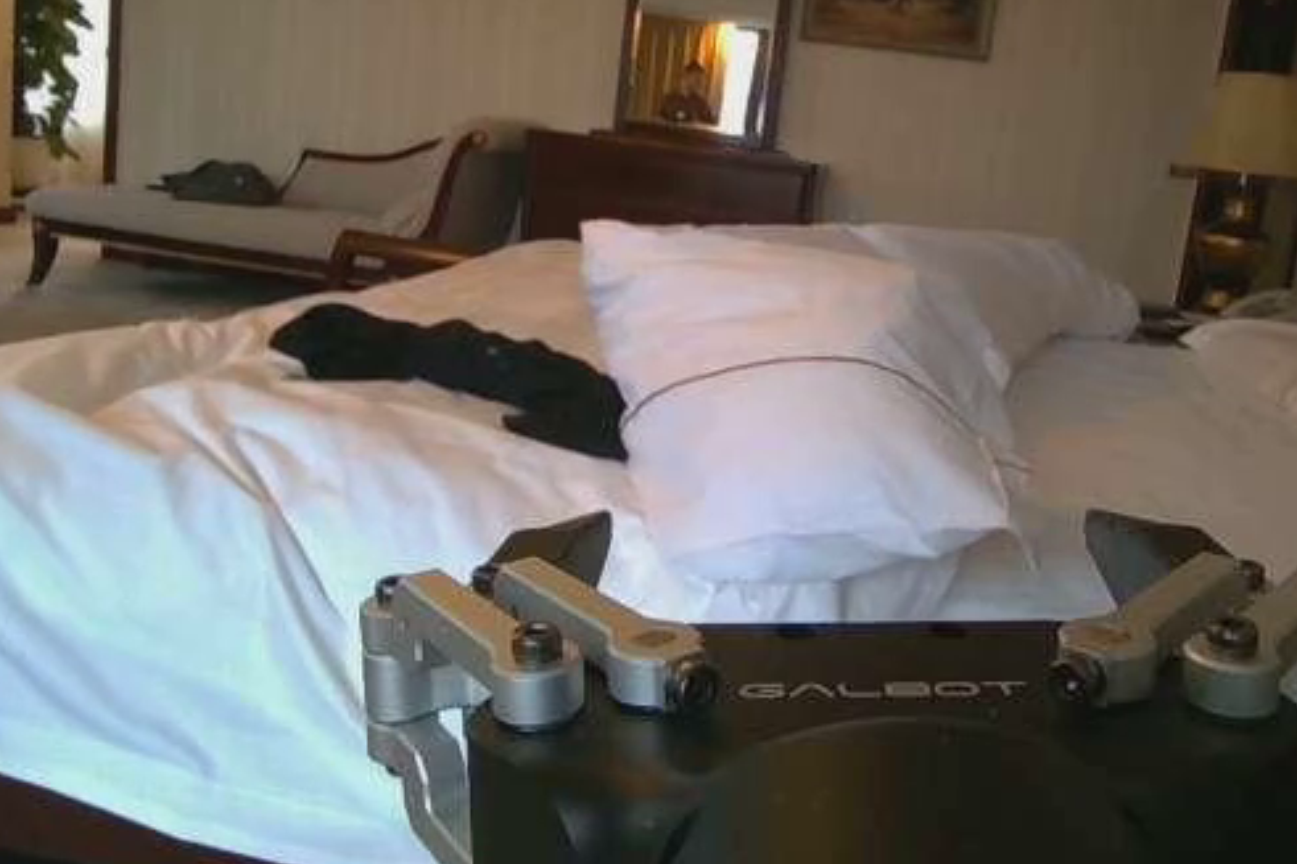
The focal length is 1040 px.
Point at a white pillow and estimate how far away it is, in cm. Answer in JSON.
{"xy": [817, 424], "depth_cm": 83.1}
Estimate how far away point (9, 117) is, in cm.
498.1
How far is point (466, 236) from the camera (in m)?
4.013
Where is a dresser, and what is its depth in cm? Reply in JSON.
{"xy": [582, 175], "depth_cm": 397.7}
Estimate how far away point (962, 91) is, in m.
4.227
